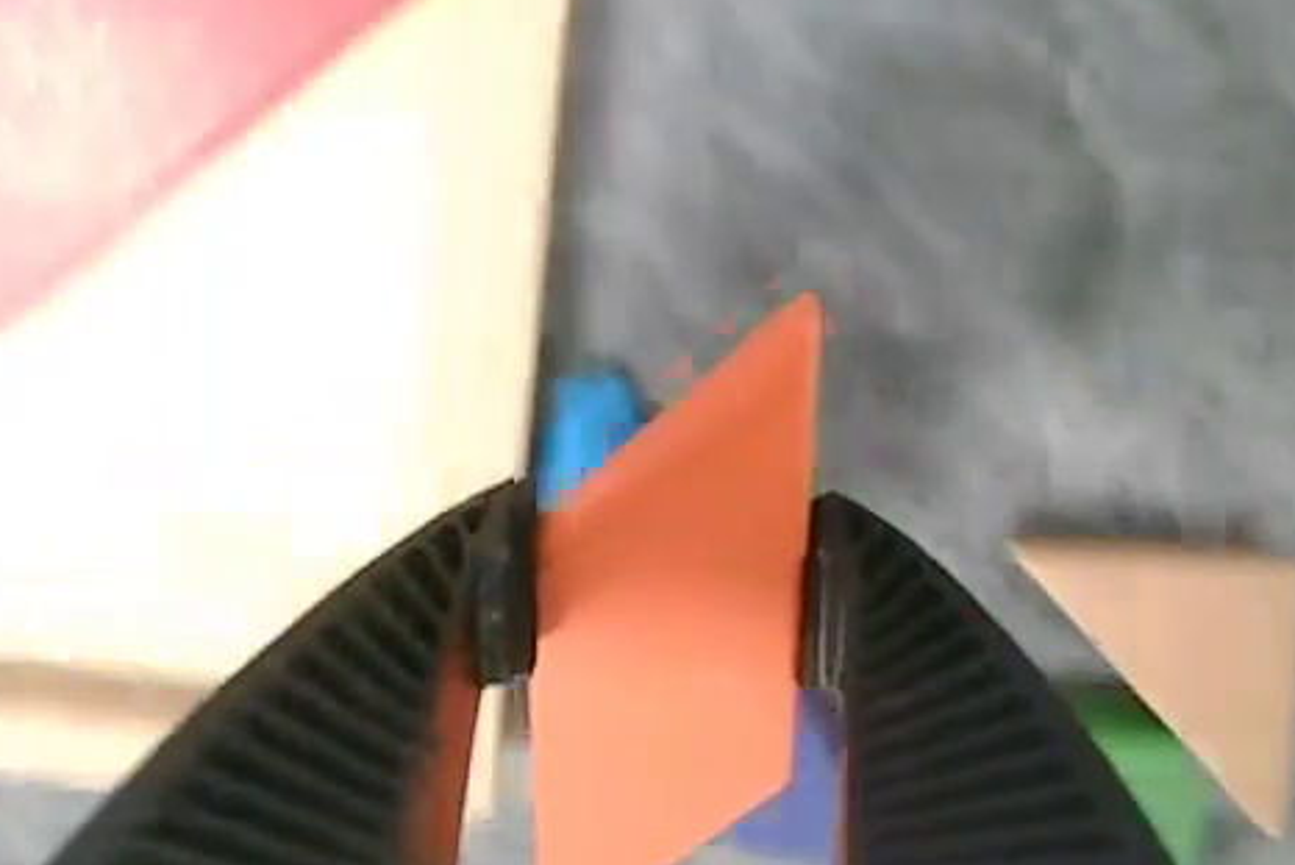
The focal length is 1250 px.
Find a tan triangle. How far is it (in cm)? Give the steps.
Position in the image: (1190, 655)
Endpoints: (1142, 694), (1294, 558)
Apparent size = √((1294 − 1142)² + (694 − 558)²) = 204 px
True size ≈ 2.4 cm
Distance = focal length × true size / apparent size = 1250 × 2.4 / 204 = 14.7 cm
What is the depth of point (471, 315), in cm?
13.5
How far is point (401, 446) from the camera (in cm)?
14.5
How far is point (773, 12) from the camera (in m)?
0.128
